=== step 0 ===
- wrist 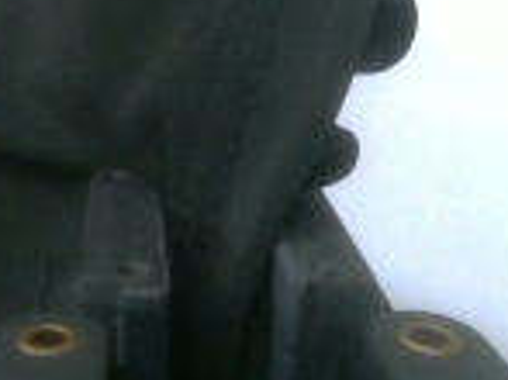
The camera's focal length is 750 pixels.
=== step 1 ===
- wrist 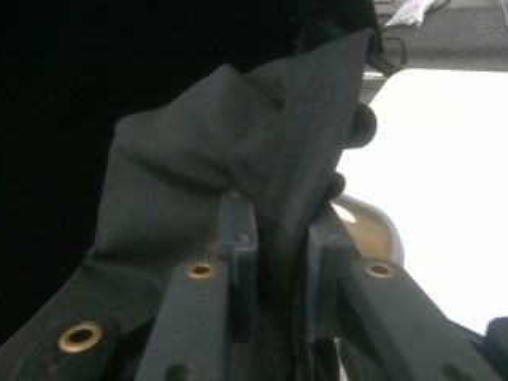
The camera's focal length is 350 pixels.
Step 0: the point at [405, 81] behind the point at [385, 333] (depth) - 20 cm
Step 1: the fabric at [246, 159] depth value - 9 cm
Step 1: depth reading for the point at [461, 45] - 129 cm
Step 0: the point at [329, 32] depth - 9 cm
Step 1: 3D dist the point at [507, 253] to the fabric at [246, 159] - 27 cm
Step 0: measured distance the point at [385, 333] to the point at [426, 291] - 17 cm
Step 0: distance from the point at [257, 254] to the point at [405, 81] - 21 cm
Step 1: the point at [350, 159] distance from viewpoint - 40 cm
